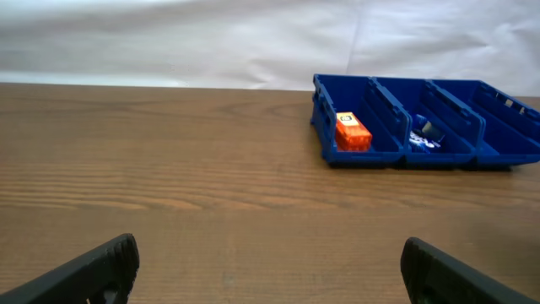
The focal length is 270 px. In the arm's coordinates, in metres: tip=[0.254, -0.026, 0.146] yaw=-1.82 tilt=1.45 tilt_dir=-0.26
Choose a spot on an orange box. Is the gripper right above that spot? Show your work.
Orange box: pixel (353, 135)
Going straight down, the gripper lands: below the picture
Gap right in the picture ≈ 0.110 m
Gap up in the picture ≈ 0.270 m
Picture right, in the arm's axes = (cos(yaw), sin(yaw)) = (cos(-1.82), sin(-1.82)) = (-0.247, -0.969)
Picture up, in the arm's axes = (-sin(yaw), cos(yaw)) = (0.969, -0.247)
Move = gap right × picture right + gap up × picture up = 0.110 × (-0.247, -0.969) + 0.270 × (0.969, -0.247) = (0.234, -0.173) m
Goal = tip + move = (0.254, -0.026) + (0.234, -0.173) = (0.488, -0.199) m
Distance to move = √(0.234² + (-0.173)²) = 0.291 m
Lined up (within 0.02 m)? 0.291 ≥ 0.02, so no
